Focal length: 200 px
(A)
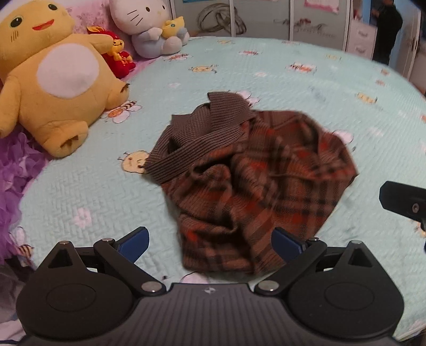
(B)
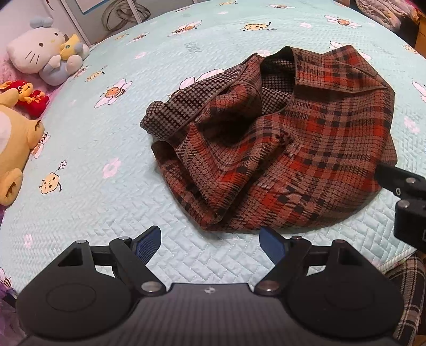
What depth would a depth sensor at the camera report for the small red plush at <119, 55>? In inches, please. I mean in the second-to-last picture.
26.3 inches
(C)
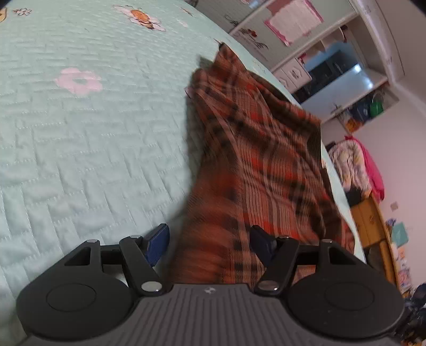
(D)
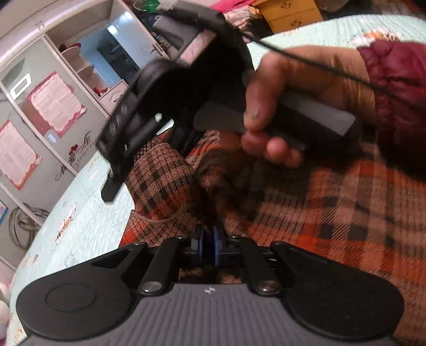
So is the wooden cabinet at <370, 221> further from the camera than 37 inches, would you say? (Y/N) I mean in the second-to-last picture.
Y
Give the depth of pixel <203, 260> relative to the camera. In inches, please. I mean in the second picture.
10.0 inches
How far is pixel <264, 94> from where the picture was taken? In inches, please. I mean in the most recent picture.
4.7 inches
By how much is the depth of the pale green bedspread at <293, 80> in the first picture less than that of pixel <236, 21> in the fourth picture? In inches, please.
15.8 inches
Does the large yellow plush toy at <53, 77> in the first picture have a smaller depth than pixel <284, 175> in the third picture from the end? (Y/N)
N
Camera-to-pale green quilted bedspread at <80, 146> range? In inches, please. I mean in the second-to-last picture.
4.6 inches
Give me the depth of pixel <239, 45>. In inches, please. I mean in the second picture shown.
20.2 inches
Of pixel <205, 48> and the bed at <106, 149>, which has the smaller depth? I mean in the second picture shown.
the bed at <106, 149>
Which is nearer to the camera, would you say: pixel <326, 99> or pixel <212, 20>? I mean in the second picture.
pixel <326, 99>
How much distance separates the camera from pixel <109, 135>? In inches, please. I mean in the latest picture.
5.0 inches
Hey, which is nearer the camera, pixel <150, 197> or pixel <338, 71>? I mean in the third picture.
pixel <150, 197>
